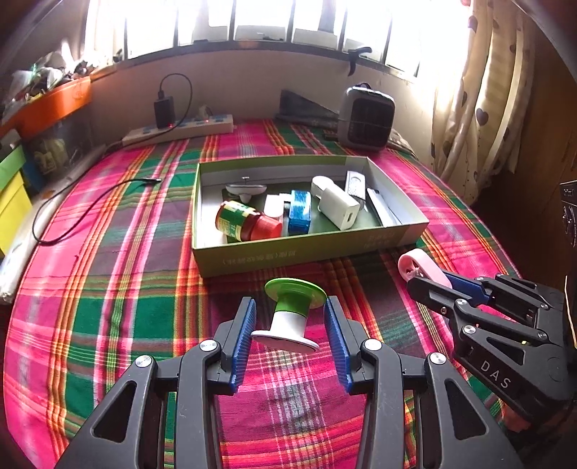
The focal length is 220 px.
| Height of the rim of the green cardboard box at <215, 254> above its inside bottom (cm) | 3.4 |
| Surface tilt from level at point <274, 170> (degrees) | 79 |
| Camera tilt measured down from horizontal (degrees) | 44 |
